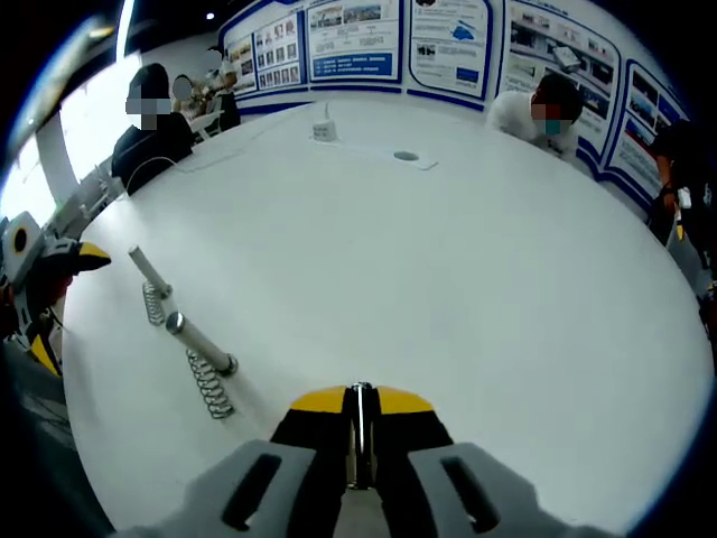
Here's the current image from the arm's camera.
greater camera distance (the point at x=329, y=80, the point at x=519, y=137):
point at x=329, y=80
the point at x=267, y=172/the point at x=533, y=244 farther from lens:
point at x=267, y=172
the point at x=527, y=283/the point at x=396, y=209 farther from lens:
point at x=396, y=209
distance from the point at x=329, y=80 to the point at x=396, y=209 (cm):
267
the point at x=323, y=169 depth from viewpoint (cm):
30
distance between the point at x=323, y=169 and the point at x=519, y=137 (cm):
99
